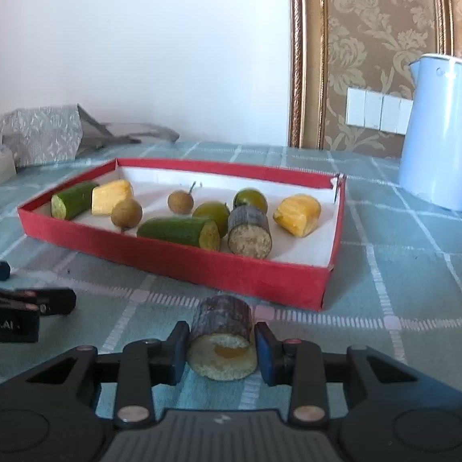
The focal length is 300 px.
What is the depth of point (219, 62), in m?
0.661
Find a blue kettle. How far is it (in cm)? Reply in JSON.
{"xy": [446, 170], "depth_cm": 33.3}
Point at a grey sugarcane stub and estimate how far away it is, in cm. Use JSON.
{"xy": [222, 353], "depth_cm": 12.3}
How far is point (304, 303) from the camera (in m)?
0.188
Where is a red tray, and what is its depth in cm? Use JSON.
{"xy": [298, 284], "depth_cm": 18.1}
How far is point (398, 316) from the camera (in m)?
0.183
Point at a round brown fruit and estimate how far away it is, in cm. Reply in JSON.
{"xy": [180, 202], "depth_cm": 30.1}
